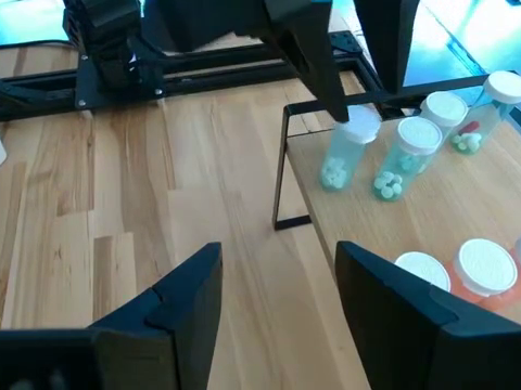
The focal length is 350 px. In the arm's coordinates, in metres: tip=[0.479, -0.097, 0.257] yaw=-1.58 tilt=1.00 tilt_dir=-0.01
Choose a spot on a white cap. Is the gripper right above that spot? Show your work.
White cap: at (506, 86)
Where the gripper would land: (262, 388)
Offset right in the picture ≈ 0.168 m
Offset up in the picture ≈ 0.160 m
Picture right, in the arm's axes = (cos(yaw), sin(yaw)) = (cos(-1.58), sin(-1.58)) = (-0.009, -1.000)
Picture up, in the arm's axes = (-sin(yaw), cos(yaw)) = (1.000, -0.009)
Move = offset right × picture right + offset up × picture up = 0.168 × (-0.009, -1.000) + 0.160 × (1.000, -0.009) = (0.158, -0.169) m
Target = tip + move = (0.479, -0.097) + (0.158, -0.169) = (0.637, -0.266) m
Distance to move = √(0.158² + (-0.169)²) = 0.231 m
Lined up (within 0.02 m)? 0.231 ≥ 0.02, so no
